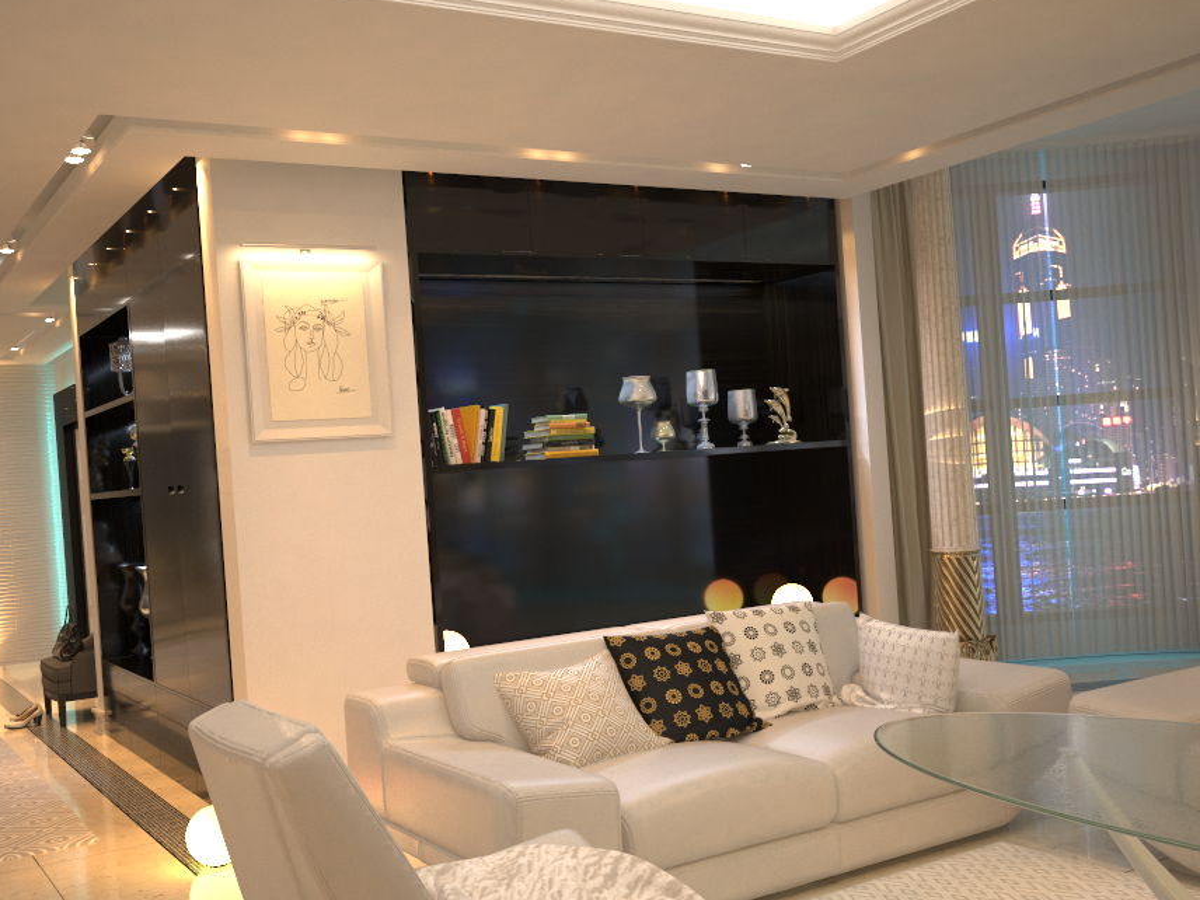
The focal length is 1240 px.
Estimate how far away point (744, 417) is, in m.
6.542
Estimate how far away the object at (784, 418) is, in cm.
641.9
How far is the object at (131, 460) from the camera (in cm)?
693.0
